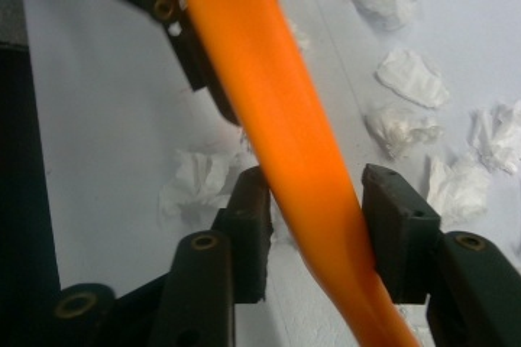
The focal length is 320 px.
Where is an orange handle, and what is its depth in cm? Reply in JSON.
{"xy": [240, 26], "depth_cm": 7.6}
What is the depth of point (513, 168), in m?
0.223
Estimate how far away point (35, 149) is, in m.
0.198
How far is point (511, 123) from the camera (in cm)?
22.4
